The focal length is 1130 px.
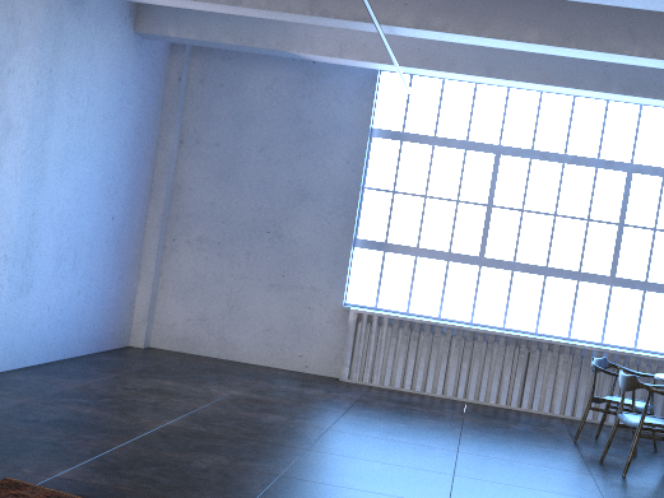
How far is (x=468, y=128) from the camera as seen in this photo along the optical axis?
13.3 meters

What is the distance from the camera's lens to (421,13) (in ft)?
32.0

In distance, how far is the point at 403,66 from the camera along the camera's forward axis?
11.7 meters

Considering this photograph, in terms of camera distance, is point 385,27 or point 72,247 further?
point 72,247

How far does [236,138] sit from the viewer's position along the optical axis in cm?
1359

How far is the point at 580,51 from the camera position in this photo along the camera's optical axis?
9628 mm

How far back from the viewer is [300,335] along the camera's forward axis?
13439mm

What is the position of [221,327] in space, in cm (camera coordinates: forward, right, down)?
(1357, -134, 95)

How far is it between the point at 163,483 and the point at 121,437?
1288 mm

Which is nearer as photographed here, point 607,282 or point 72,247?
point 72,247

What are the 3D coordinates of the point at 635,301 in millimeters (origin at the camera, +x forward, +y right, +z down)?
(13030, 3510, 607)

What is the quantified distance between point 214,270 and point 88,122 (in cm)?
301

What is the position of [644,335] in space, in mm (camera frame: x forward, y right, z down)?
(13001, 3613, 1004)

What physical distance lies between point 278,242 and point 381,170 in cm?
150

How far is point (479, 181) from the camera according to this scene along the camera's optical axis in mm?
13302

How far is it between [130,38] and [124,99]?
64cm

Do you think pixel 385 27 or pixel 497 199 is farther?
pixel 497 199

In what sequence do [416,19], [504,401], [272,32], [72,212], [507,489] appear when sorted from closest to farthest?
[507,489]
[416,19]
[72,212]
[272,32]
[504,401]

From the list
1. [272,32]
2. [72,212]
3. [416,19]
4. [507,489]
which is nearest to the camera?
[507,489]

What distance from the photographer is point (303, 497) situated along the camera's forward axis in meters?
6.72

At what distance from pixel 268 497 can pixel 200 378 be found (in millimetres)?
4962

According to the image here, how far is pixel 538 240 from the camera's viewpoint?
520 inches

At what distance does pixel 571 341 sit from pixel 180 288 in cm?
469
